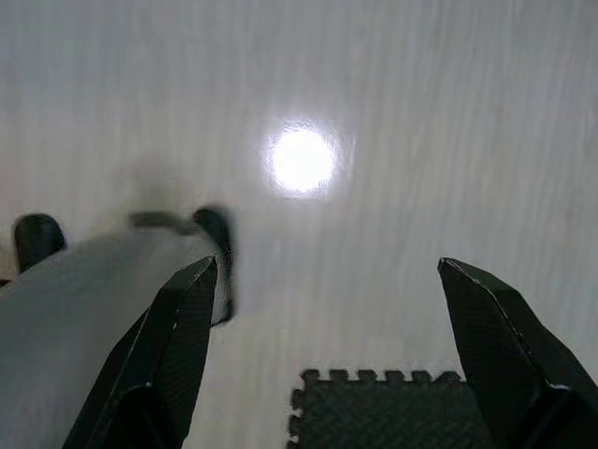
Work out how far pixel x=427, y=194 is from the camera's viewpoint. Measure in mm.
around 666 mm
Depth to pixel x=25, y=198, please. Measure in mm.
around 598 mm
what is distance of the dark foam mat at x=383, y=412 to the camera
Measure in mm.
around 688 mm
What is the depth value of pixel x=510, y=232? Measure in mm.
around 692 mm
